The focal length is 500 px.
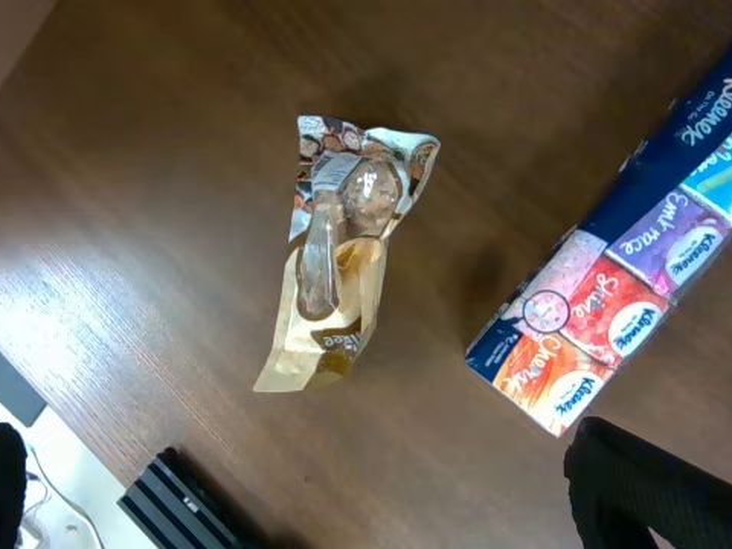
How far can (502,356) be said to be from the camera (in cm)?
32.6

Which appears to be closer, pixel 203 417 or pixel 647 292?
pixel 647 292

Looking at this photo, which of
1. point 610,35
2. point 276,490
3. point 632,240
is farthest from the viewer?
point 276,490

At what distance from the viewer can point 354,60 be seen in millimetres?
396

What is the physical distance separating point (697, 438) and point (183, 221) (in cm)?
42.1

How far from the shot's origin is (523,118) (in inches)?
14.92

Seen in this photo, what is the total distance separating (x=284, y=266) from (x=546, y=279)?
0.197 metres

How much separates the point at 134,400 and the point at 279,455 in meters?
0.140

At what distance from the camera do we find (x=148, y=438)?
419mm

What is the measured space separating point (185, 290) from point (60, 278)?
0.422ft

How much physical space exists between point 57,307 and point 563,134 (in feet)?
1.487

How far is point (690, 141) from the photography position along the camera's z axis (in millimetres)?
306

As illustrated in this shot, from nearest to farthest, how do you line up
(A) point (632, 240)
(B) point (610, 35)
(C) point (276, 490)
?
1. (A) point (632, 240)
2. (B) point (610, 35)
3. (C) point (276, 490)

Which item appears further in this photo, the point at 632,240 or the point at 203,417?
the point at 203,417

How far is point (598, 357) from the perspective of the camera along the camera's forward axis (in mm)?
316

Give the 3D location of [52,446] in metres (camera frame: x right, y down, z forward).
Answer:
(-0.908, 0.498, 1.346)

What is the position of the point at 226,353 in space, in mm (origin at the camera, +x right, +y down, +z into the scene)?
(-118, 66, 410)

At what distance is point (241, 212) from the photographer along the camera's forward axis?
1.339 ft

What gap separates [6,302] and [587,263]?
49.5 cm

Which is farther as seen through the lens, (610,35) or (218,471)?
(218,471)

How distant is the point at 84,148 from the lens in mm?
429

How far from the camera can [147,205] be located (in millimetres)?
420

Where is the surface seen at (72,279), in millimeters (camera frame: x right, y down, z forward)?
(-270, 5, 430)
